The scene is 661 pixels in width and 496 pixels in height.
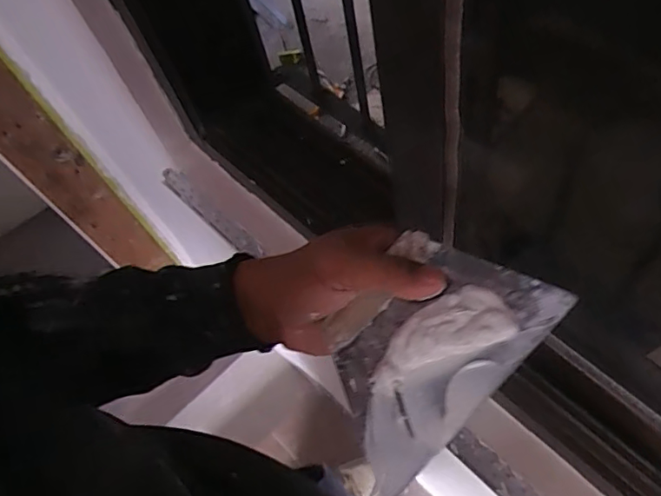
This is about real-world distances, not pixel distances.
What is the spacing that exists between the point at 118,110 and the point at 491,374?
3.696 ft

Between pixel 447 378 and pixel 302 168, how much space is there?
369 millimetres

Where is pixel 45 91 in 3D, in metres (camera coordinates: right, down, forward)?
(-0.576, -0.326, 1.218)

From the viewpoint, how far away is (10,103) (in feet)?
3.997

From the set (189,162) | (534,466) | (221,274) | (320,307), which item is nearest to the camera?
(320,307)

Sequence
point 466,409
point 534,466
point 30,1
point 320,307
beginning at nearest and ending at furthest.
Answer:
1. point 466,409
2. point 320,307
3. point 534,466
4. point 30,1

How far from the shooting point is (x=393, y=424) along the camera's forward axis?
29.7cm

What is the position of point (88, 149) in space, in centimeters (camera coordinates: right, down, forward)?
(-56.4, -23.6, 139.4)

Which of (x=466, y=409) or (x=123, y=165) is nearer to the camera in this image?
(x=466, y=409)

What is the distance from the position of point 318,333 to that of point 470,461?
0.240 meters

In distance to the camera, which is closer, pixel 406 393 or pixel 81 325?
pixel 406 393

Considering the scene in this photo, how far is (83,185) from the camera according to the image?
59.19 inches

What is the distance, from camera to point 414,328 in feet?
0.973

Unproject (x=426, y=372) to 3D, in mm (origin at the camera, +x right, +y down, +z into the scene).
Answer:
(54, 69, 295)

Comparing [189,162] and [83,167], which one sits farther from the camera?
[83,167]

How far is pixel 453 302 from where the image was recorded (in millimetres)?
294

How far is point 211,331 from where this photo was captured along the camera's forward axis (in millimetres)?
354

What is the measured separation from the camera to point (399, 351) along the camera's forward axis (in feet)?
0.976

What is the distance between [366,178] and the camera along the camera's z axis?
59.4cm

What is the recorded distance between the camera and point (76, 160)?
1432 mm

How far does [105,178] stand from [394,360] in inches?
53.78

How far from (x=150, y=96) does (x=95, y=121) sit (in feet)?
2.347

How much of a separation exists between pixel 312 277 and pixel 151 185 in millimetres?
1258
